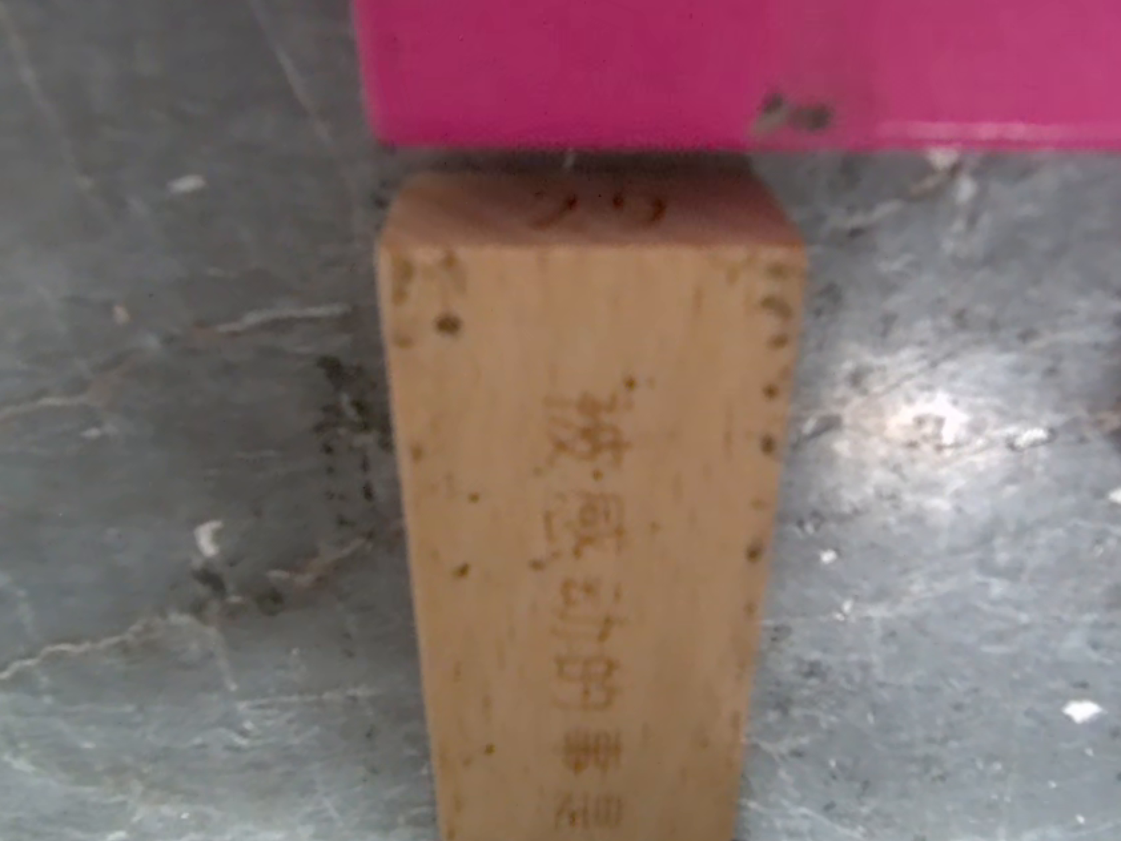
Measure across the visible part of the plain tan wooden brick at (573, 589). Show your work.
Actual size ≈ 2.4 cm
Edges: (412, 594), (765, 584)
Size in pixels = √((765 − 412)² + (594 − 584)²) = 353 px
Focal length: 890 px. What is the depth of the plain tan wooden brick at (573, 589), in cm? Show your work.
Distance from the camera = focal length × actual size / size in pixels = 890 × 2.4 / 353 = 6.1 cm
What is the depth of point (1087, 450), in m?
0.07
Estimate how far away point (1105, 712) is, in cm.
8.9
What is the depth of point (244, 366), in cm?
7.0
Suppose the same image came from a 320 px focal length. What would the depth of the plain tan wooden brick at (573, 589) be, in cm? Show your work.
Distance from the camera = focal length × actual size / size in pixels = 320 × 2.4 / 353 = 2.2 cm
